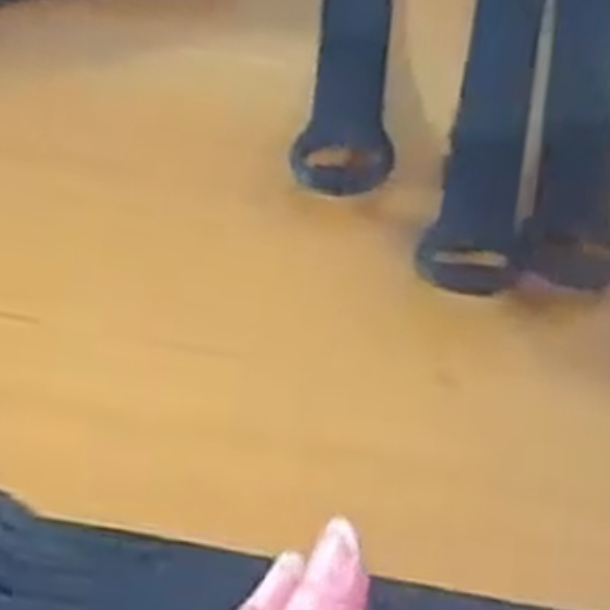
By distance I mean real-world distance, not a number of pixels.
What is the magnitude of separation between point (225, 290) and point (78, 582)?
87 millimetres

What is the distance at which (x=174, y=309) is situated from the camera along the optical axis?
0.381m

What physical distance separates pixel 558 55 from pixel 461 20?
0.029m

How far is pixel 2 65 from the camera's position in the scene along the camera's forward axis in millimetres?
390

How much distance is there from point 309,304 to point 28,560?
9.7 centimetres

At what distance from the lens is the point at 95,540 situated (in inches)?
13.52

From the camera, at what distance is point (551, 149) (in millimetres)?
380

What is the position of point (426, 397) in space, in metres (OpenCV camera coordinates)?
(0.031, 0.023, 0.359)

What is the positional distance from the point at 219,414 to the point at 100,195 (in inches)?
2.76

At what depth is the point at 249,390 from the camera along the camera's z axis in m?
0.373

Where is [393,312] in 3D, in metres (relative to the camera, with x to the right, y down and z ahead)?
(0.023, 0.002, 0.366)

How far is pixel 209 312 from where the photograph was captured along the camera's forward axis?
0.379 meters

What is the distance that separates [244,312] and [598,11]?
13.5 cm

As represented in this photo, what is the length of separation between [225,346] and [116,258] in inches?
1.55

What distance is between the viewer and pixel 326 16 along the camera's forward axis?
0.394 metres

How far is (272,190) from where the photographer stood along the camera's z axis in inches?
15.04

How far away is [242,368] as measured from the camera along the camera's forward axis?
37.4cm

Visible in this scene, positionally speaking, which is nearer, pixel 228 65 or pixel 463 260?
pixel 463 260

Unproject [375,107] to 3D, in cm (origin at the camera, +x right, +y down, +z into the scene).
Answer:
(2.0, -5.4, 38.2)
